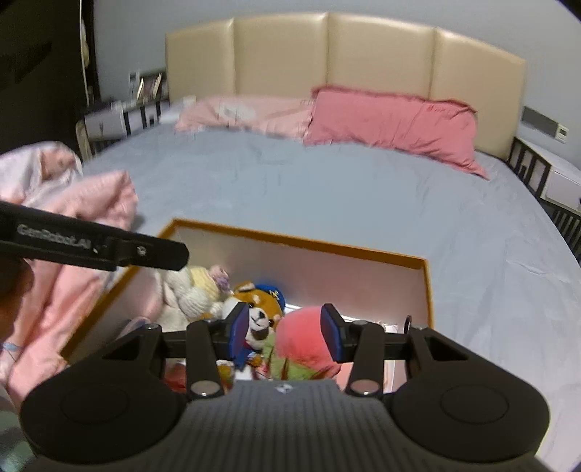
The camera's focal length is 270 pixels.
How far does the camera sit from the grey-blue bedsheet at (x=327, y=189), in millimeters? It's about 625 mm away.
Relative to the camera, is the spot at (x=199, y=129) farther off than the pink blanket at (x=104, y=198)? yes
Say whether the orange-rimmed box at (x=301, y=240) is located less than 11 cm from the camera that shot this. no
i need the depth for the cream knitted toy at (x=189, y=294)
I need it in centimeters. Its depth is about 28.6 cm.
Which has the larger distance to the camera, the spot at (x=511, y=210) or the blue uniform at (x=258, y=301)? That's the spot at (x=511, y=210).
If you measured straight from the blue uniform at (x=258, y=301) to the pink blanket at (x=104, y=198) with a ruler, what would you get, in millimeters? Close to 339 mm.
